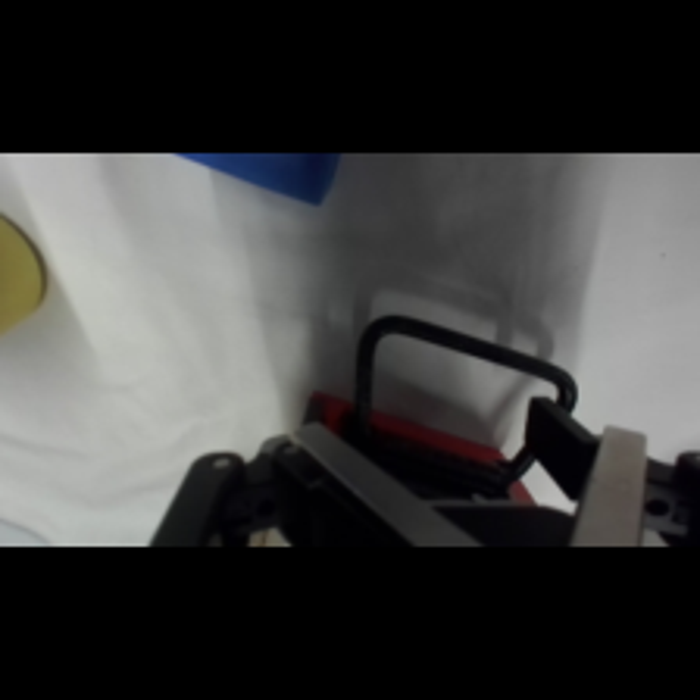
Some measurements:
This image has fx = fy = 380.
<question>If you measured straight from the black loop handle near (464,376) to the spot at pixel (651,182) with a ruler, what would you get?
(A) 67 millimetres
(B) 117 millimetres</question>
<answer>(B)</answer>
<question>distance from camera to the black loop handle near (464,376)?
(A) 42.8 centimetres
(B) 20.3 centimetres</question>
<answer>(B)</answer>
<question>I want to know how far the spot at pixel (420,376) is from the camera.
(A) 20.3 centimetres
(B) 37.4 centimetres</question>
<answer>(A)</answer>
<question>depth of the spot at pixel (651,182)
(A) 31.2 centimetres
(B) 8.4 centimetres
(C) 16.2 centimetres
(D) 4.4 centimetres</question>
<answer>(C)</answer>
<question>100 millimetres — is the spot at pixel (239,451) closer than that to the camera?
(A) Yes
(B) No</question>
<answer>(B)</answer>
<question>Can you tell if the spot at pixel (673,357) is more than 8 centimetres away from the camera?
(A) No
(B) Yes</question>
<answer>(B)</answer>
